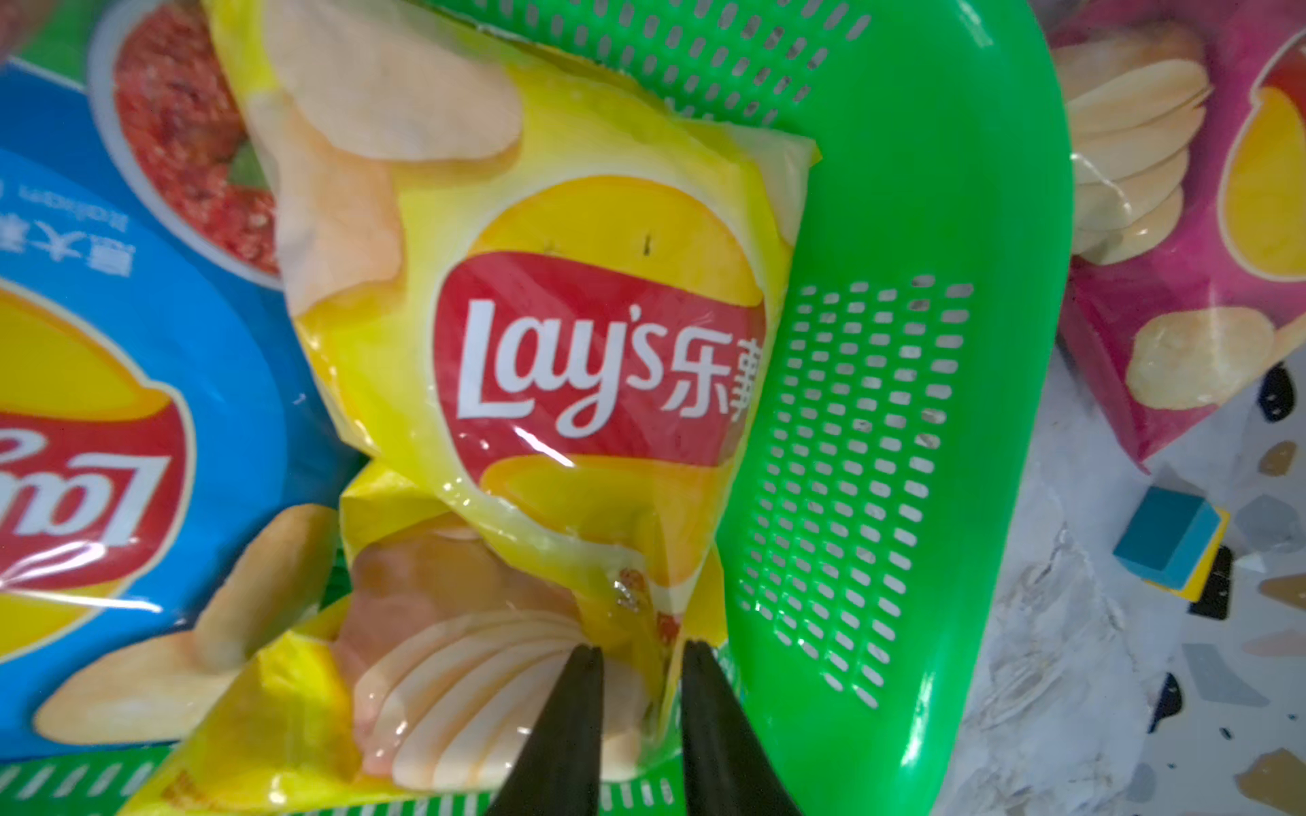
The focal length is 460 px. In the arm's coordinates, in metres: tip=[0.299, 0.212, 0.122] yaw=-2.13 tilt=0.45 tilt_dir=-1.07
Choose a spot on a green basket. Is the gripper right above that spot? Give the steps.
Green basket: pixel (864, 528)
Going straight down, the gripper lands at: (645, 667)
Offset right in the picture ≈ 0.087 m
Offset up in the picture ≈ 0.007 m
Picture right, in the arm's axes = (cos(yaw), sin(yaw)) = (cos(-2.13), sin(-2.13)) = (-0.531, -0.848)
Picture up, in the arm's axes = (-sin(yaw), cos(yaw)) = (0.848, -0.531)
Move = offset right * picture right + offset up * picture up = 0.087 * (-0.531, -0.848) + 0.007 * (0.848, -0.531) = (-0.040, -0.077) m
Target = tip + move = (0.299, 0.212) + (-0.040, -0.077) = (0.259, 0.135) m
Length of the move = sqrt((-0.040)^2 + (-0.077)^2) = 0.087 m
Lined up (within 0.02 m)? 0.087 >= 0.02, so no
